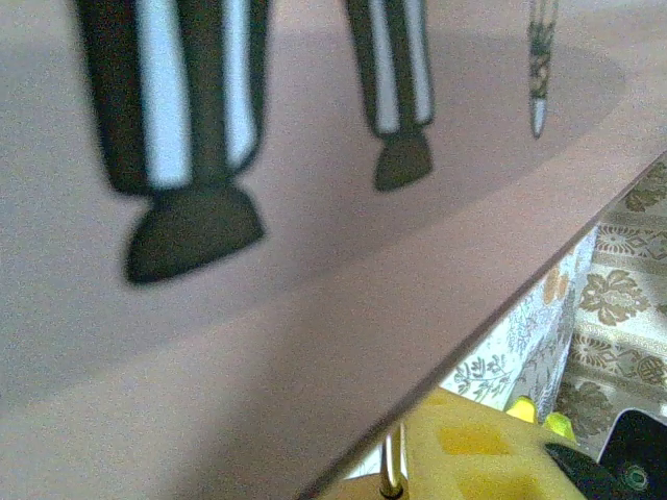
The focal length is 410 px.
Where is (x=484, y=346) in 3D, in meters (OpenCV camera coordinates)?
(0.098, 0.064, 0.271)

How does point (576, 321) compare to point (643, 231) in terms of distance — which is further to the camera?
point (576, 321)

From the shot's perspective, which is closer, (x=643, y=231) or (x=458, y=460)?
(x=458, y=460)

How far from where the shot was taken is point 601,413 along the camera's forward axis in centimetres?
47.9

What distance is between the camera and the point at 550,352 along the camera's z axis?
0.406 m

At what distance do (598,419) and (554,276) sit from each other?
0.243 meters

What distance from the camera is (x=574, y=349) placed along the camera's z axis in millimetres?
508

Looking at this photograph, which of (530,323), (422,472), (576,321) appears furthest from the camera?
(576,321)

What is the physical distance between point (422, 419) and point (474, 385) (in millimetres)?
223

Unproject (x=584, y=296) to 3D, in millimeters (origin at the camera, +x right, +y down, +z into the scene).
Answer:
(313, 58, 510)

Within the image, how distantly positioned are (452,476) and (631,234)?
54.7 centimetres

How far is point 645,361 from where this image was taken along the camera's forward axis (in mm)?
459

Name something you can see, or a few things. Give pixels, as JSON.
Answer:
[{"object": "box lid", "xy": [313, 259]}, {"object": "thin metal rod", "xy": [390, 474]}]

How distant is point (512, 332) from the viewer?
0.306m

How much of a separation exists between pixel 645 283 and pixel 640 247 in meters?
0.043

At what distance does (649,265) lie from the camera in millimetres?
468

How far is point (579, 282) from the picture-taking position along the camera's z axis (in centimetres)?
44.1

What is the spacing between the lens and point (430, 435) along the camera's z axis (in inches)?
2.64
